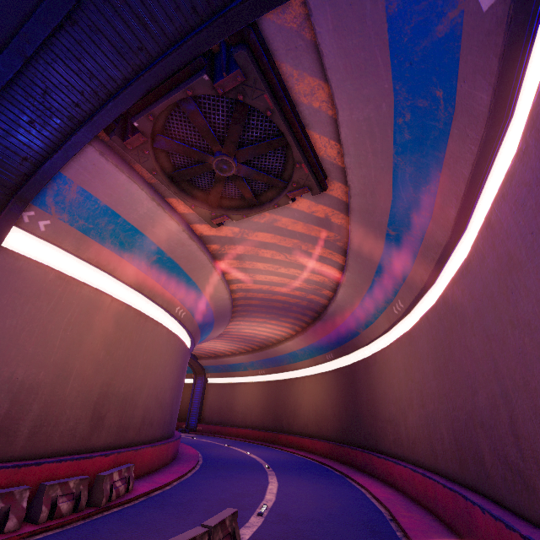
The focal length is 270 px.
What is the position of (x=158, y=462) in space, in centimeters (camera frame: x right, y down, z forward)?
(-630, 1087, 1522)

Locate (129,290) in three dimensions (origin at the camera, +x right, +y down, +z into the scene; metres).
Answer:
(-7.35, 1.08, 14.12)

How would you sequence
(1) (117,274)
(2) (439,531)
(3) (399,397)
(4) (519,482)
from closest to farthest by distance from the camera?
(4) (519,482) → (2) (439,531) → (1) (117,274) → (3) (399,397)

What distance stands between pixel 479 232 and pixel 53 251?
14.5 m

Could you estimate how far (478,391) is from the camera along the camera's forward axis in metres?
8.07

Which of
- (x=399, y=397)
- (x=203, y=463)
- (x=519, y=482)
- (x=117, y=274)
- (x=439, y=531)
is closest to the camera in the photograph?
(x=519, y=482)

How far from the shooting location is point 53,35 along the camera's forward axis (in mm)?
6930

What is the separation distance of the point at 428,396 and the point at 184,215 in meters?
14.3

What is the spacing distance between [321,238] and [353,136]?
6972 millimetres

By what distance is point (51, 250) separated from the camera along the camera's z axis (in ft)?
35.2

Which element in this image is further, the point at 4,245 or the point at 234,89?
the point at 4,245

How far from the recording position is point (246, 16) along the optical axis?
6051mm

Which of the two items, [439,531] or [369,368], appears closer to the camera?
[439,531]

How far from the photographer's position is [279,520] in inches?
373

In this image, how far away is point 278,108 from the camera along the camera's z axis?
7.78m

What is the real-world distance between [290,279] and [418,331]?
29.8 feet

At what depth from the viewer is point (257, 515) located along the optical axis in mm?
9734

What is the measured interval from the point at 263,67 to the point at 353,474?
22310 millimetres

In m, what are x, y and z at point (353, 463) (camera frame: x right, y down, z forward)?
(6.29, 14.66, 20.44)

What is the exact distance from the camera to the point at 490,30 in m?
4.28

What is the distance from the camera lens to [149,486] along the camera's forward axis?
1196cm

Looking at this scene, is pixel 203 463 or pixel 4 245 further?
pixel 203 463

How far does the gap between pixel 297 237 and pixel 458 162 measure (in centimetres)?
908
